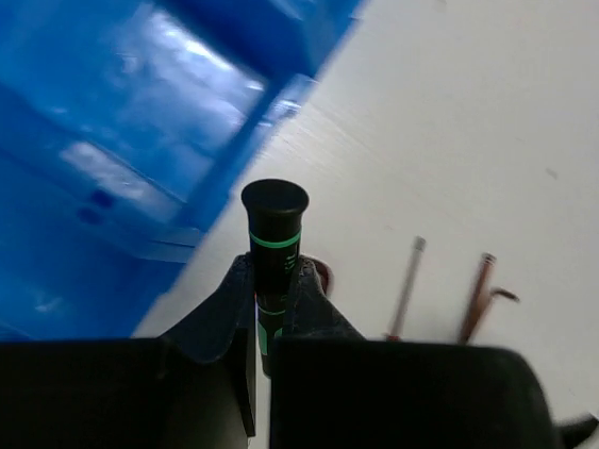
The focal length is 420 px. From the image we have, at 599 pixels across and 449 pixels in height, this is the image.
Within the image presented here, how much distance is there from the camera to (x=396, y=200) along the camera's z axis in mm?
382

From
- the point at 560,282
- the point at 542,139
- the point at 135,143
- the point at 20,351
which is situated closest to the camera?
the point at 20,351

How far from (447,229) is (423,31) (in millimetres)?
180

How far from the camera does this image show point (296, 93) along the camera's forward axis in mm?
284

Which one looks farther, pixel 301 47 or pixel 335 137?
pixel 335 137

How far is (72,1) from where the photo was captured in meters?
0.28

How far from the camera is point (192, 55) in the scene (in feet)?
1.01

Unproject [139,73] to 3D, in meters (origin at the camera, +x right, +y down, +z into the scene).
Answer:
(-0.117, -0.110, 0.301)

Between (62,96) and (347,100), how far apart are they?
21.8 cm

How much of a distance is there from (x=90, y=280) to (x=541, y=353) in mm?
471

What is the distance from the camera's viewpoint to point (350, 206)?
0.37m

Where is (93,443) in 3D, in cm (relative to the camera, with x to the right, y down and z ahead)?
(-1.5, 1.6, 3.0)

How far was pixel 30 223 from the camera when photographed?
0.991ft

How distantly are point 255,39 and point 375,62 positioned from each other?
114 mm

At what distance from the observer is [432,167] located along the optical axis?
1.265 ft

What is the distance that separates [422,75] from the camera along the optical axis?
0.36m

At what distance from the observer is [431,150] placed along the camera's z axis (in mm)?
382

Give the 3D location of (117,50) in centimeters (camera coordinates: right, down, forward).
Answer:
(-13.0, -12.5, 29.4)

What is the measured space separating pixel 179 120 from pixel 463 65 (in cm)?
25.4

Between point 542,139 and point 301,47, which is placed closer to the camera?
point 301,47

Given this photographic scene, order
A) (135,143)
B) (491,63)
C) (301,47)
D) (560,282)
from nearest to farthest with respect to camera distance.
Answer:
(301,47) → (135,143) → (491,63) → (560,282)

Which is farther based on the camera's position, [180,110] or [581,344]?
[581,344]

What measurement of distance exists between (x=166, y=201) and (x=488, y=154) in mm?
299
